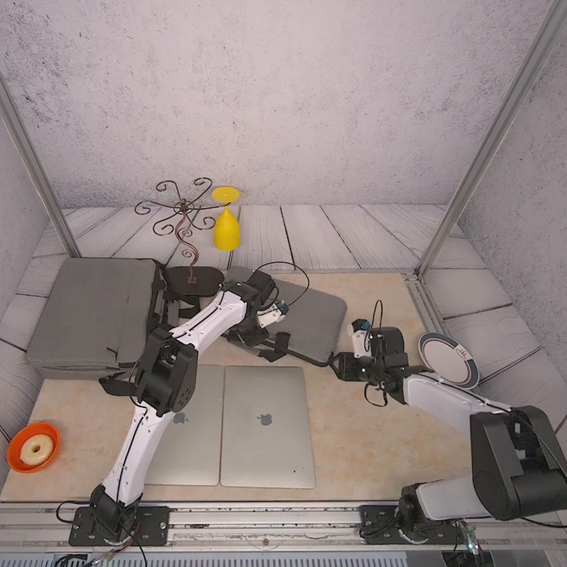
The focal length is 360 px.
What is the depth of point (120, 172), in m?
0.999
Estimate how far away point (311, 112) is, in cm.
88.3
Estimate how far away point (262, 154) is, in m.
0.961
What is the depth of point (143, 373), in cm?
62.5
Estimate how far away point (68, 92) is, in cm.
84.2
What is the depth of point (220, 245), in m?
1.060
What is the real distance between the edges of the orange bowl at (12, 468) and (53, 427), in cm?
11.7
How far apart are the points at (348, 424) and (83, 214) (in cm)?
96.6
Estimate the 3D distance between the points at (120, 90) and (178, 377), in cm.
69.3
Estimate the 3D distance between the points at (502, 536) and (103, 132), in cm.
128.8
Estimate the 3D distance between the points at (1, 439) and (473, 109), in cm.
137.8
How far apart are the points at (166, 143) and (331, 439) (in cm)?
86.2
